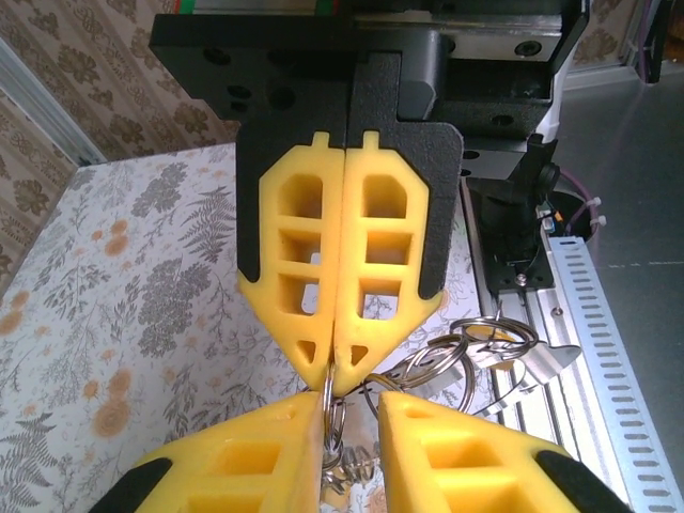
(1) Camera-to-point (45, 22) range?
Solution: 0.658 meters.
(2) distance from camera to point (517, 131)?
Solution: 0.125 meters.
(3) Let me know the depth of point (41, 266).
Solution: 0.667 meters.
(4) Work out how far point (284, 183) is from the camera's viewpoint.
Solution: 0.098 meters.
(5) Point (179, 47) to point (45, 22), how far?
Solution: 0.782 meters.
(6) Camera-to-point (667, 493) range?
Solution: 0.341 meters.
